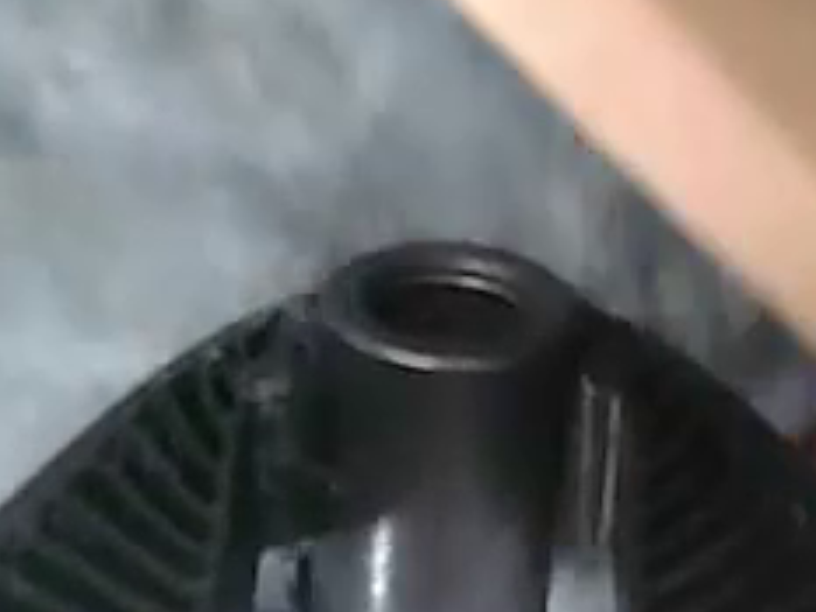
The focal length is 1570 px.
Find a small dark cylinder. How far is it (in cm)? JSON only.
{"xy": [436, 375], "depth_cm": 10.7}
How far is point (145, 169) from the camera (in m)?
0.12
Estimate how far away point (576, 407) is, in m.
0.12
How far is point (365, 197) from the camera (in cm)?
12.1
